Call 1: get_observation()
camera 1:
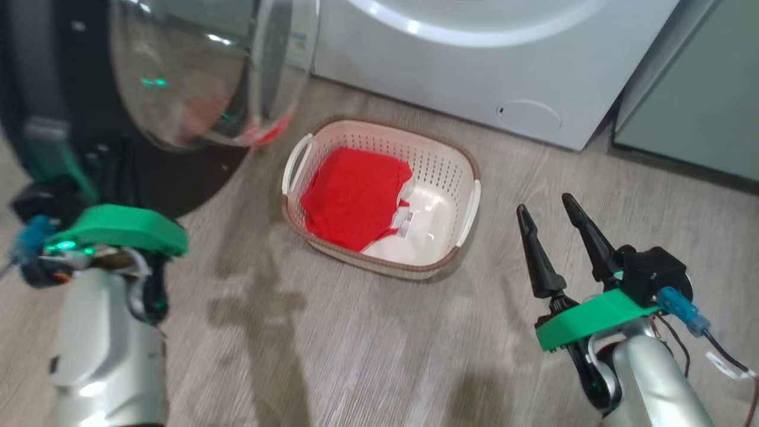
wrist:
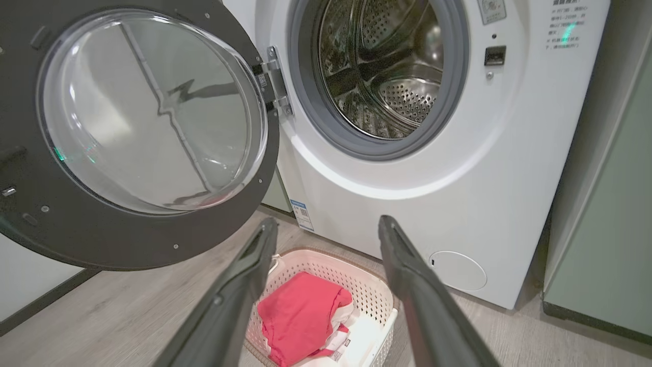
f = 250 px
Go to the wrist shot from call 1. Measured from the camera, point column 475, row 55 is 0.31m away.
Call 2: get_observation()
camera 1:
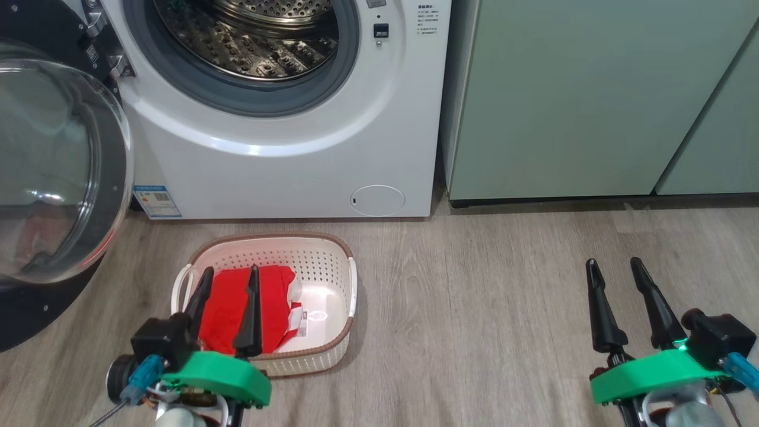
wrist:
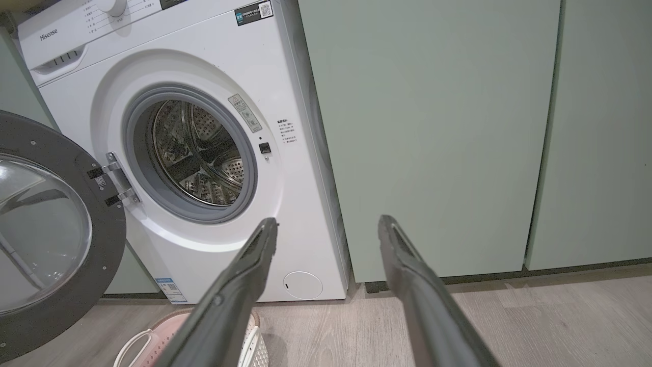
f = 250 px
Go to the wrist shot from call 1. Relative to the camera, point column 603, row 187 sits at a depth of 0.29m.
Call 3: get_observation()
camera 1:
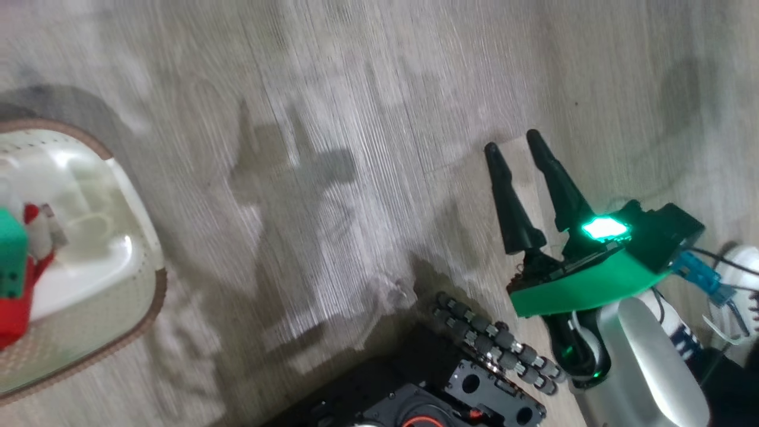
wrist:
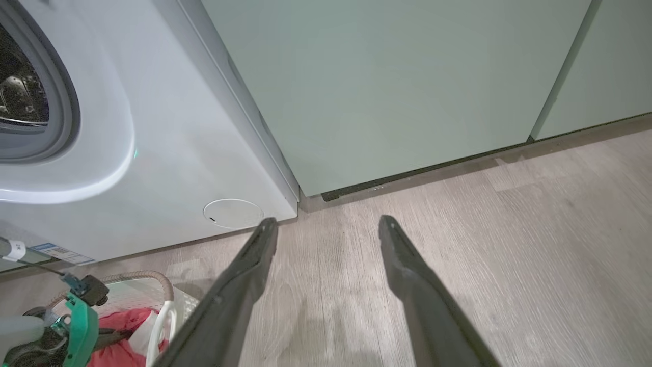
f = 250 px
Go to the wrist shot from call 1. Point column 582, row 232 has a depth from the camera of 0.34m.
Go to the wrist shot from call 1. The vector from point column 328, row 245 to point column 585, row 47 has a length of 0.67m.
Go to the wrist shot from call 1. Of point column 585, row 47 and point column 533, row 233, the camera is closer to point column 585, row 47.
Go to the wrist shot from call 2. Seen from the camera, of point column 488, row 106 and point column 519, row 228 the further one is point column 519, row 228.
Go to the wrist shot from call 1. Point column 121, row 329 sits 0.65m from the camera.
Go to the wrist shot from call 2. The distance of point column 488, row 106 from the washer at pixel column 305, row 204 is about 0.42m.
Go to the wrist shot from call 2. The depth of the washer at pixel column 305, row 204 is 0.58m.
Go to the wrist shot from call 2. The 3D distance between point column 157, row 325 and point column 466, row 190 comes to 0.78m.
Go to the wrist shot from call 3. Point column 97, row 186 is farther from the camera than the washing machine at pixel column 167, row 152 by 0.05m.
